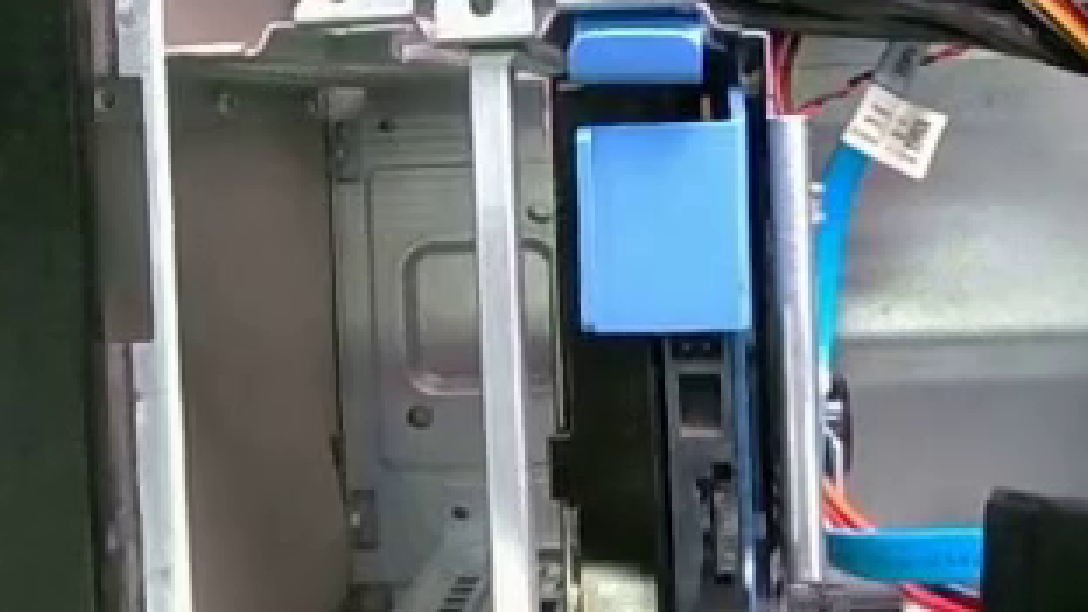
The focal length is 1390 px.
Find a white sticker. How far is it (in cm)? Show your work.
Position in the image: (890, 131)
Opposite edges: (854, 113), (937, 150)
Span in the image = √((937 − 854)² + (150 − 113)²) = 91 px
Actual span ≈ 1.8 cm
Distance = focal length × actual span / span in the image = 1390 × 1.8 / 91 = 27.5 cm
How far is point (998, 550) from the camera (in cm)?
12.4
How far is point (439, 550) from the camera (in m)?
0.326
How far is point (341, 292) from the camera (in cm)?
32.9
